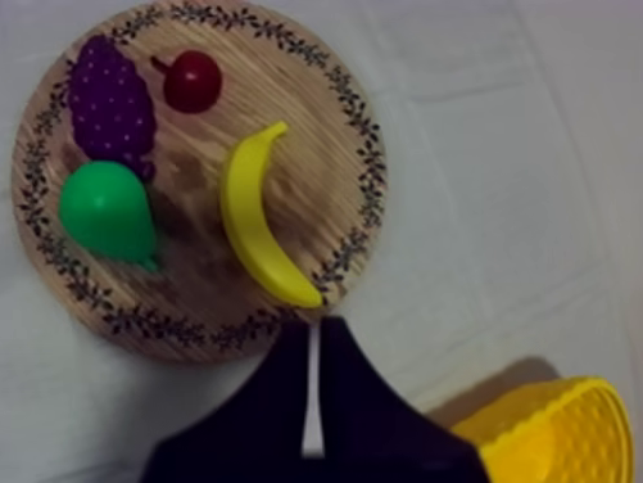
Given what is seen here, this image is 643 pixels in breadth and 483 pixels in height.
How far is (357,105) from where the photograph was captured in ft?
1.369

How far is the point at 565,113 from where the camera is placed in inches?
19.98

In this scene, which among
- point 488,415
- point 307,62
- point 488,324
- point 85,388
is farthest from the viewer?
point 488,324

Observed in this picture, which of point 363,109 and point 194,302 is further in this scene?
point 363,109

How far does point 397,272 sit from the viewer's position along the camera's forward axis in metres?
0.420

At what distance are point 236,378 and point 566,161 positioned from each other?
0.409 metres

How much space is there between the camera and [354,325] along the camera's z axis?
1.321 feet

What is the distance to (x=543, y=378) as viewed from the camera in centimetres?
45.6

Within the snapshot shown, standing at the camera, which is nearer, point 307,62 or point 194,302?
point 194,302

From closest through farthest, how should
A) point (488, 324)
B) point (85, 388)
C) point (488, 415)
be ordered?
point (85, 388)
point (488, 415)
point (488, 324)

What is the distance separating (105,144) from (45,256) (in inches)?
3.73

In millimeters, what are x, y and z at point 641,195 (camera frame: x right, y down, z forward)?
(346, -50, 459)

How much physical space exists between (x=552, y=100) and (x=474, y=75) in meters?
0.110

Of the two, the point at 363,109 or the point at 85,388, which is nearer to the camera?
the point at 85,388

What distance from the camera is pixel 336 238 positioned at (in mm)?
398

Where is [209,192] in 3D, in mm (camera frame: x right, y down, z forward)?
(-87, -38, 380)

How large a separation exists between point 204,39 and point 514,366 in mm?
412

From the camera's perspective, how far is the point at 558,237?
482 mm

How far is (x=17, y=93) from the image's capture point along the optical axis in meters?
0.339

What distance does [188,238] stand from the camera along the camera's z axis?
14.60 inches

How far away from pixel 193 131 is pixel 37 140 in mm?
127

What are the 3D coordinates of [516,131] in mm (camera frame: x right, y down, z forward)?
(202, -114, 481)

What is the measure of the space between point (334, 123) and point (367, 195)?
67 mm
